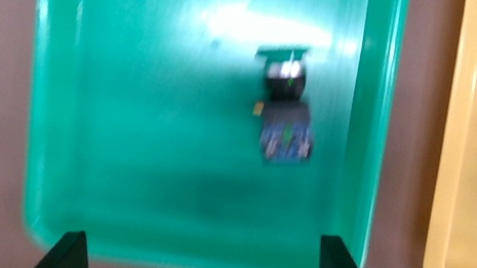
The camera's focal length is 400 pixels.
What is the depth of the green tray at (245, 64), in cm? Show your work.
Actual size ~ 25.2 cm
Opposite edges: (34, 50), (395, 74)
Size in pixels = sqrt((395 - 34)**2 + (74 - 50)**2) = 362 px
Distance = focal length * actual size / size in pixels = 400 * 25.2 / 362 = 27.8 cm
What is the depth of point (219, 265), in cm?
29.1
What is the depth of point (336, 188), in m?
0.299
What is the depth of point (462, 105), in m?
0.263
